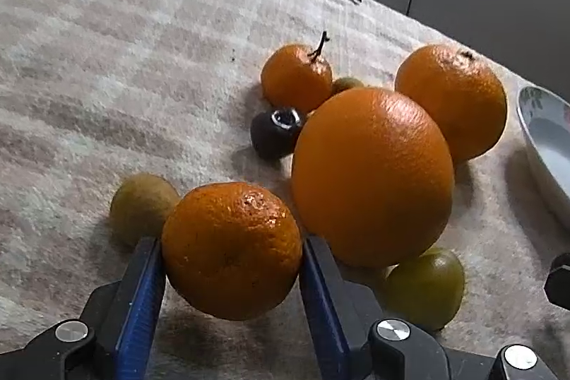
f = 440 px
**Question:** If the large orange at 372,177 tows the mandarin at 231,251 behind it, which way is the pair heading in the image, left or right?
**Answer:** Right.

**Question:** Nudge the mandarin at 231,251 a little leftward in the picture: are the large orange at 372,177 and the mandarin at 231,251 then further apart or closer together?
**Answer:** Further apart.

